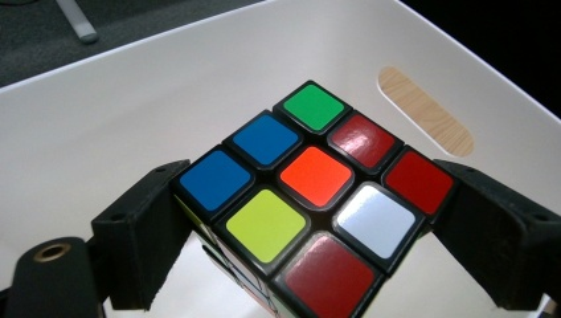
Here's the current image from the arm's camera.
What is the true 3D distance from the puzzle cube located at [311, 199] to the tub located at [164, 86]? roughly 126 mm
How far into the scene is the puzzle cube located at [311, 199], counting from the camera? roughly 75 mm
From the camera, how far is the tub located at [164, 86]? roughly 163 mm
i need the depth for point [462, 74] roughly 168 mm
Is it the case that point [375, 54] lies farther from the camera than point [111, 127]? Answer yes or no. yes
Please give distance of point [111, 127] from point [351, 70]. roughly 177 mm
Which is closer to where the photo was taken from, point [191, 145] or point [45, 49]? point [191, 145]
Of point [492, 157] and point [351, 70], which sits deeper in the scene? point [351, 70]
